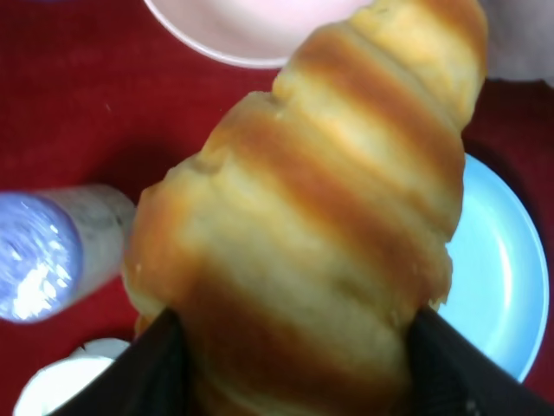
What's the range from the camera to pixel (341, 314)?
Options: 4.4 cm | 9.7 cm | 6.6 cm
9.7 cm
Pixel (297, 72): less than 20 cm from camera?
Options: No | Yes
Yes
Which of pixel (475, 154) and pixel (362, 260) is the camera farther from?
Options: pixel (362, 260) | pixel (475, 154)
pixel (475, 154)
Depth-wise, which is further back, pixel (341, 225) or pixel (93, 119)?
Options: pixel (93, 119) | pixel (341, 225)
pixel (93, 119)
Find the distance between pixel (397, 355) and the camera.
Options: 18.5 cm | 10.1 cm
10.1 cm
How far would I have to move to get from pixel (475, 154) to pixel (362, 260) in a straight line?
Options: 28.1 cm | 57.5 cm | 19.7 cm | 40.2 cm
28.1 cm
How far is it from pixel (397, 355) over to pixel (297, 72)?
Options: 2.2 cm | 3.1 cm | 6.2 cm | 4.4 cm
6.2 cm
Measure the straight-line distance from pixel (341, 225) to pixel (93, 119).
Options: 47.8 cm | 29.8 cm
29.8 cm
